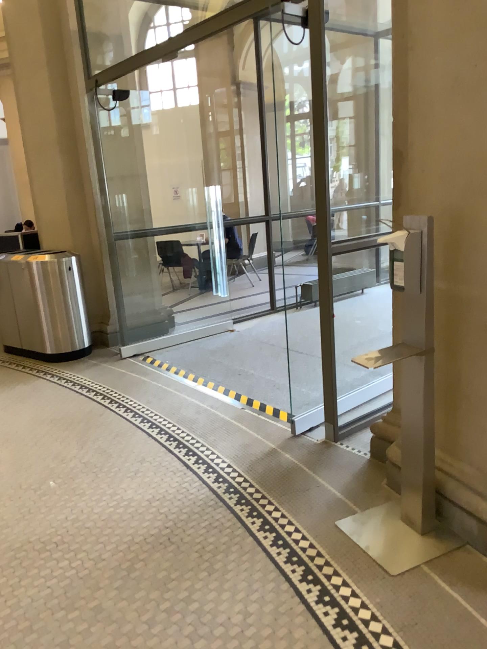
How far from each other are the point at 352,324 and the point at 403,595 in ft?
10.5

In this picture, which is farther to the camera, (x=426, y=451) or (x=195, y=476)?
(x=195, y=476)

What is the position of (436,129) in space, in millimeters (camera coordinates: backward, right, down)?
(-2119, 756, -762)

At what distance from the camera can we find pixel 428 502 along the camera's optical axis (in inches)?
90.7

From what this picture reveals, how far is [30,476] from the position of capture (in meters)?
3.04

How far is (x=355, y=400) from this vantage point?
12.0 ft

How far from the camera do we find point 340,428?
331cm

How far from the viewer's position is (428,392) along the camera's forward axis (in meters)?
2.16

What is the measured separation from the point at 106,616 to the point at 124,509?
691 mm

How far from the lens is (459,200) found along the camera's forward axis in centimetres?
208

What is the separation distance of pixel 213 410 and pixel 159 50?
254 cm

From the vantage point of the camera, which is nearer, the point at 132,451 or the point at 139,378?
the point at 132,451

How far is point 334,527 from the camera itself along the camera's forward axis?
2.39 meters

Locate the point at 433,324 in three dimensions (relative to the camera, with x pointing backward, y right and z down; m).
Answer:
(-2.30, 0.81, 0.01)

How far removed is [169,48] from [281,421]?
265 centimetres

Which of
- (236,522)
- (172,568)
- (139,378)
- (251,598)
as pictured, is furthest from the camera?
(139,378)

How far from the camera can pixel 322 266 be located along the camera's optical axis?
9.65 feet

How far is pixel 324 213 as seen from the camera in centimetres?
286

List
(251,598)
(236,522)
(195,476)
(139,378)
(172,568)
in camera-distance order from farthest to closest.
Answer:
(139,378) > (195,476) > (236,522) > (172,568) > (251,598)

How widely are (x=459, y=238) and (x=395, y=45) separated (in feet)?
2.83

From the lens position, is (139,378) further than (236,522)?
Yes

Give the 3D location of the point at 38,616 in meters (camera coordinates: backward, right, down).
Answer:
(-2.02, -0.77, 1.10)

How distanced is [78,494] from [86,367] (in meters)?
2.25
